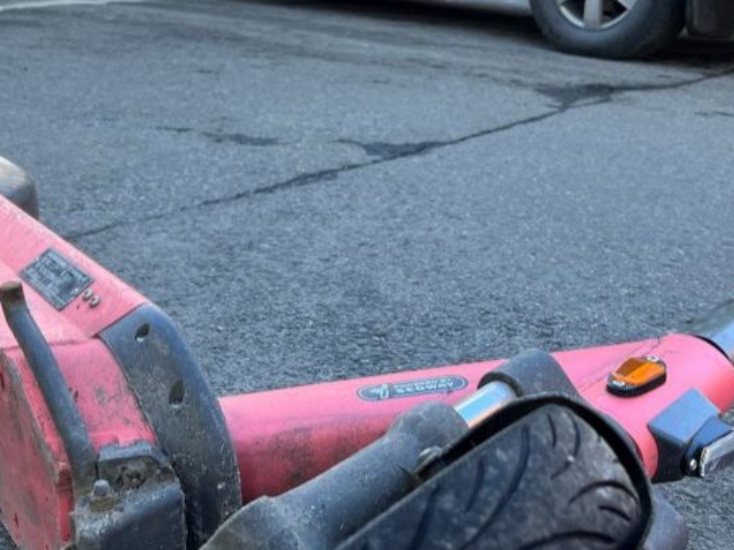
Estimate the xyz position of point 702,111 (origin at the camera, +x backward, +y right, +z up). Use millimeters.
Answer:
(-3665, 1223, 598)

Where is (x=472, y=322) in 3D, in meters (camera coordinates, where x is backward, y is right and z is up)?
(-1.81, 0.19, -0.08)

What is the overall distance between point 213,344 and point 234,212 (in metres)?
0.70

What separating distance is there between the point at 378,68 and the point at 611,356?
10.5ft

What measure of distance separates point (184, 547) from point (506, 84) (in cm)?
333

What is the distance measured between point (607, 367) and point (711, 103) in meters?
3.03

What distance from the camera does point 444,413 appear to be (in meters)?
0.77

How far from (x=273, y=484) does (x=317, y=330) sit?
756 mm

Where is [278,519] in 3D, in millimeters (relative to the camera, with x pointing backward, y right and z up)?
(-664, -56, -155)

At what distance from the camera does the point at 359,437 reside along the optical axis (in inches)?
40.0

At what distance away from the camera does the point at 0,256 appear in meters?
1.14

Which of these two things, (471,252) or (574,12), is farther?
(574,12)

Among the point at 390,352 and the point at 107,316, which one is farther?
the point at 390,352

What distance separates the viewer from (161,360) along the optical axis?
0.89m

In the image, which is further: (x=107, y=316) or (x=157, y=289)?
(x=157, y=289)

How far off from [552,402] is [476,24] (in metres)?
5.56

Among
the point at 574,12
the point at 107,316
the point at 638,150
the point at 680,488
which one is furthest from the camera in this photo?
the point at 574,12

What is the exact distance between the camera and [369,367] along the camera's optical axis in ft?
5.30

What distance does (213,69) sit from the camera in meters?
3.96

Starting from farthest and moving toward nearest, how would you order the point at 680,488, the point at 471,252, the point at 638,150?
1. the point at 638,150
2. the point at 471,252
3. the point at 680,488

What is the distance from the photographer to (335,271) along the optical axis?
6.57 feet

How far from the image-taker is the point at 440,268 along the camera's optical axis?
2049mm

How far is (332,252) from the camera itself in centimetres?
211
